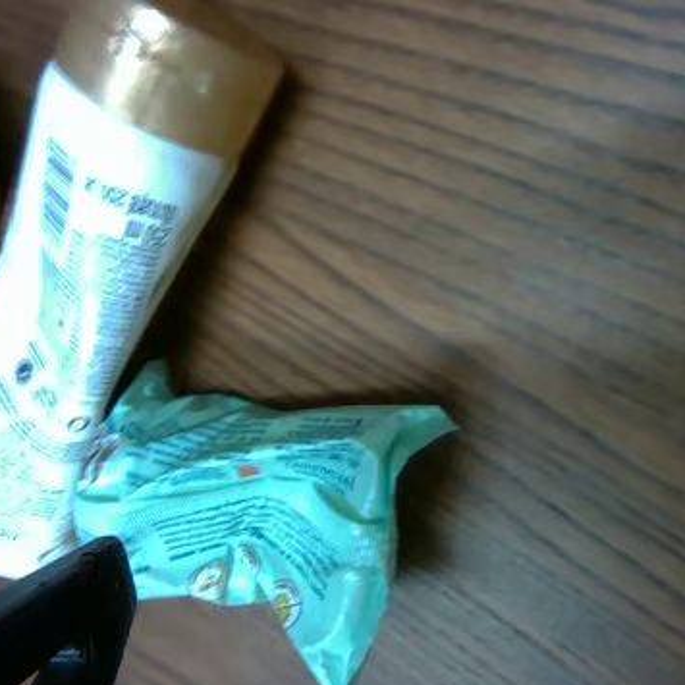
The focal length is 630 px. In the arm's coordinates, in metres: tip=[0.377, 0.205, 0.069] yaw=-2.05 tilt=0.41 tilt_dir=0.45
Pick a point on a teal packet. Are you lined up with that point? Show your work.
Teal packet: pixel (236, 489)
Going straight down, the gripper lands at: (530, 424)
Error right in the image ≈ -0.070 m
Error up in the image ≈ -0.016 m
Image right, in the arm's axes = (cos(yaw), sin(yaw)) = (cos(-2.05), sin(-2.05)) = (-0.461, -0.887)
Image up, in the arm's axes = (-sin(yaw), cos(yaw)) = (0.887, -0.461)
Move = error right × image right + error up × image up = -0.070 × (-0.461, -0.887) + (-0.016) × (0.887, -0.461) = (0.018, 0.069) m
Goal = tip + move = (0.377, 0.205) + (0.018, 0.069) = (0.395, 0.274) m
Distance to move = √(0.018² + 0.069²) = 0.071 m
Lined up (within 0.02 m)? 0.071 ≥ 0.02, so no
